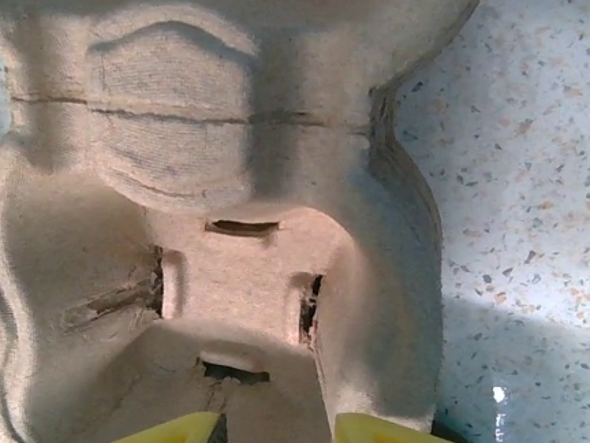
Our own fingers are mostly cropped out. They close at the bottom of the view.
Q: My fingers vs the carrier at [226, 152]: how far apart, left to right? (in cm) Use signs: + is right.
A: -0.9
Q: The carrier at [226, 152] — depth? (in cm)
A: 9.3
Q: Homework: in the wrist camera image, how far above or below the gripper axis is the carrier at [226, 152]? (in cm) Positive means up.
A: +4.4
